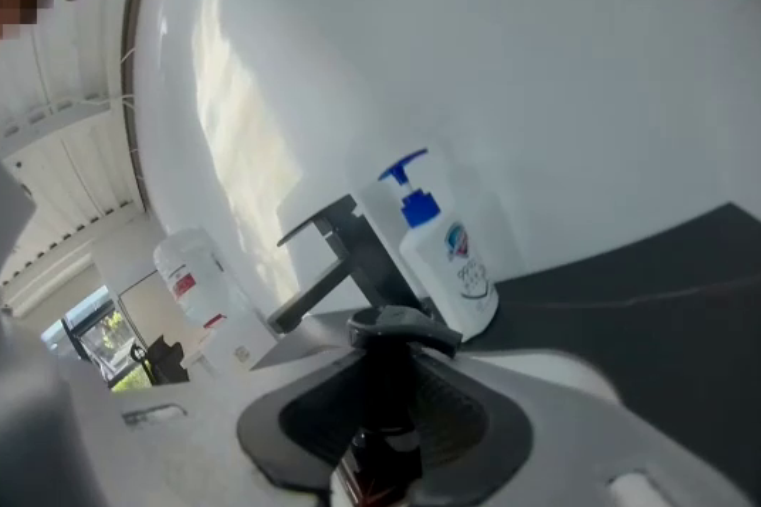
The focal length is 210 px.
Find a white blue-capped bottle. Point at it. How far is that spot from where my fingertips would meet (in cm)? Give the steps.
Where the fingertips would meet: pixel (373, 339), depth ≈ 10.7 cm
White blue-capped bottle: pixel (436, 246), depth ≈ 17.2 cm
Forward = object depth − fingertip depth = 17.2 − 10.7 = 6.5 cm
Right of the fingertips ≈ 4.8 cm
Down from the fingertips ≈ -4.7 cm
Total distance = √(forward² + right² + down²) = √(6.5² + 4.8² + (-4.7)²) = 9.3 cm
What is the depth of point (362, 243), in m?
0.244
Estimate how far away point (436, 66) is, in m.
0.176
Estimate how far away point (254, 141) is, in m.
0.353
